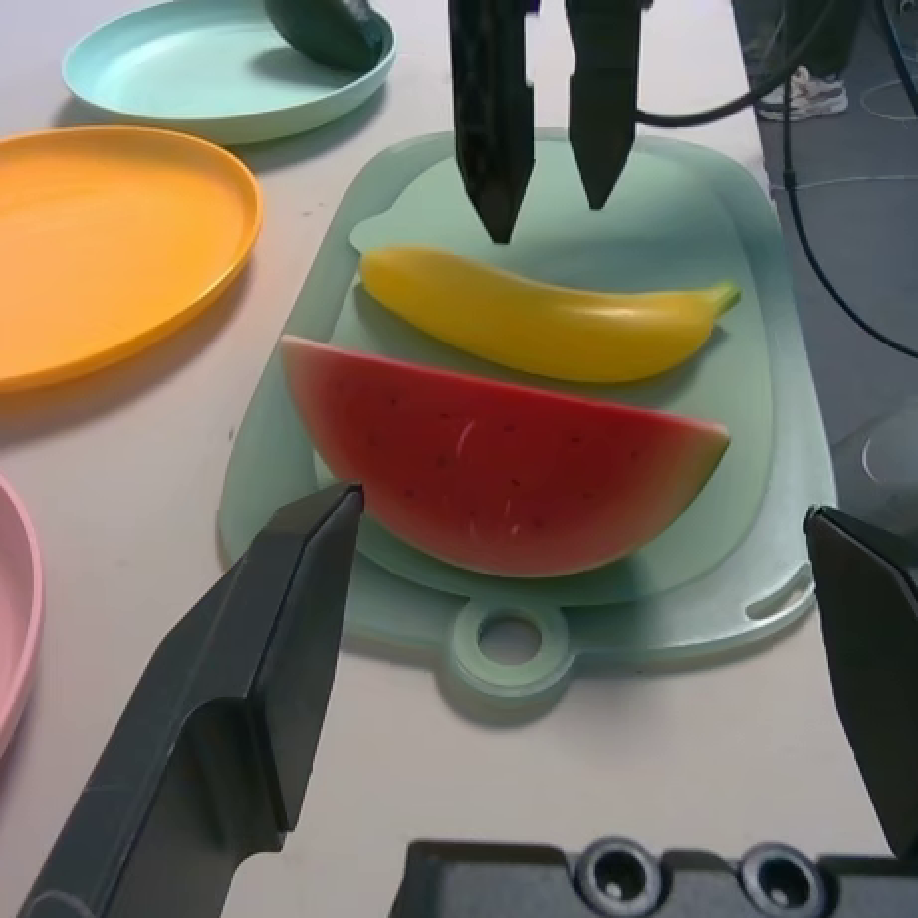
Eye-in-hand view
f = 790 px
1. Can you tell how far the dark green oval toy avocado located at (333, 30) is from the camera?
About 49.1 centimeters.
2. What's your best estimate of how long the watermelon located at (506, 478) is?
Roughly 10.6 centimeters.
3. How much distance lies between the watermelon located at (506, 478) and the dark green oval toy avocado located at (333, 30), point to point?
Just about 41.3 centimeters.
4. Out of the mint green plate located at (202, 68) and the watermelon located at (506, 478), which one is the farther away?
That's the mint green plate.
